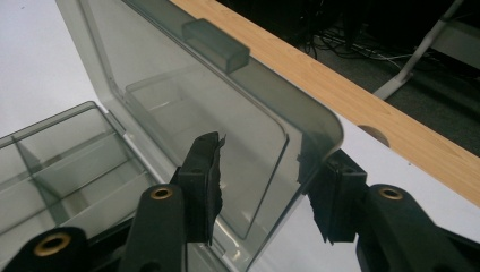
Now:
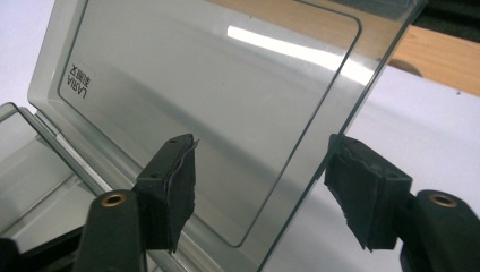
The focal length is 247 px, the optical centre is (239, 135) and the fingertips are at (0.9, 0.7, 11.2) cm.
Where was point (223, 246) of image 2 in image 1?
[235, 237]
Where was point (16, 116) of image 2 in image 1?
[92, 110]
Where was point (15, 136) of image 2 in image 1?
[88, 126]
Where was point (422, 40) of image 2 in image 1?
[394, 117]
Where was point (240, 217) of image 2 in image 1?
[245, 210]
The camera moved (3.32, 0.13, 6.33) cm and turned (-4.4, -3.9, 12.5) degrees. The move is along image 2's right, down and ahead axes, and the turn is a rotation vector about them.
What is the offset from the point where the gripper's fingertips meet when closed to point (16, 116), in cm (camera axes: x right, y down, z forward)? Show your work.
Match in image 1: (92, 110)
Lens distortion: small
With the camera's turn undone = (92, 110) rotated by (4.4, 3.9, -12.5) degrees = (109, 122)
Shift in x = 109 − 16 = 93 px
Pixels from centre = 109 − 239 = -130 px
Depth = (focal length × move right − pixels from centre × move ahead) ÷ shift = (247 × 3.32 − (-130) × 6.33) ÷ 93 = (820.04 − (-822.9)) ÷ 93 = 1642.94 ÷ 93 = 17.7 cm
Right of the camera ≈ -16.2 cm
Down from the camera ≈ -1.4 cm
From the fingertips = (right, down, depth) − fingertips = (-16.2, -1.4, 17.7) − (0.9, 0.7, 11.2) = (-17.1, -2.1, 6.5) cm
If I closed now, would that point be between the fingertips? no
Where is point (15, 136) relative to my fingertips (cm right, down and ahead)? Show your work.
Match in image 1: (88, 126)
Lens distortion: small
With the camera's turn undone = (88, 126) rotated by (4.4, 3.9, -12.5) degrees = (110, 138)
Shift in x = 110 − 15 = 95 px
Pixels from centre = 110 − 239 = -129 px
Depth = (focal length × move right − pixels from centre × move ahead) ÷ shift = (247 × 3.32 − (-129) × 6.33) ÷ 95 = (820.04 − (-816.57)) ÷ 95 = 1636.61 ÷ 95 = 17.2 cm
Right of the camera ≈ -15.8 cm
Down from the camera ≈ 0.1 cm
From the fingertips = (right, down, depth) − fingertips = (-15.8, 0.1, 17.2) − (0.9, 0.7, 11.2) = (-16.7, -0.6, 6.0) cm
If I closed now, would that point be between the fingertips? no
